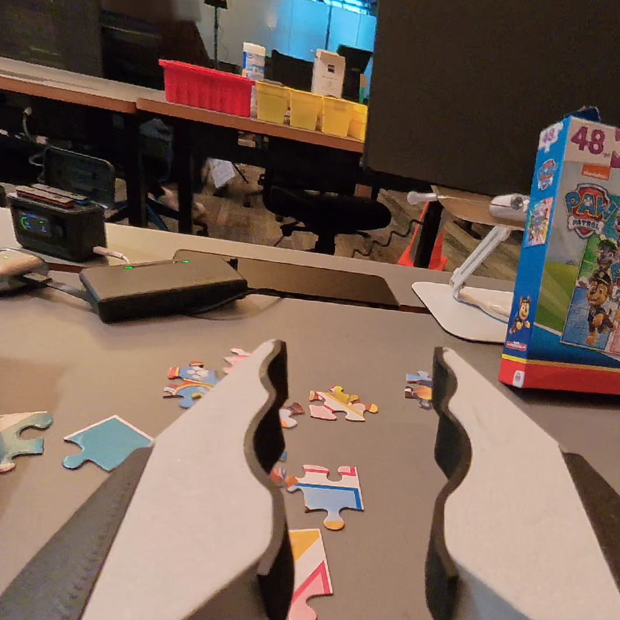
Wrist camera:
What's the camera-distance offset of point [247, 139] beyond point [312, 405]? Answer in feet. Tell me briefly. The depth of point [247, 139] exceeds that of point [312, 405] by 4.9 ft.
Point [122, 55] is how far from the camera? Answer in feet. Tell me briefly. The estimated depth of point [122, 55] from the camera is 7.7 ft.
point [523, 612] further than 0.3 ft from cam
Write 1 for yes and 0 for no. 0
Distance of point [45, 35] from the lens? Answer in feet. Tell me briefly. In this image, the depth of point [45, 35] is roughly 7.3 ft.
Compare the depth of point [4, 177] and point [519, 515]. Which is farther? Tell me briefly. Between point [4, 177] and point [519, 515], the more distant from the lens is point [4, 177].
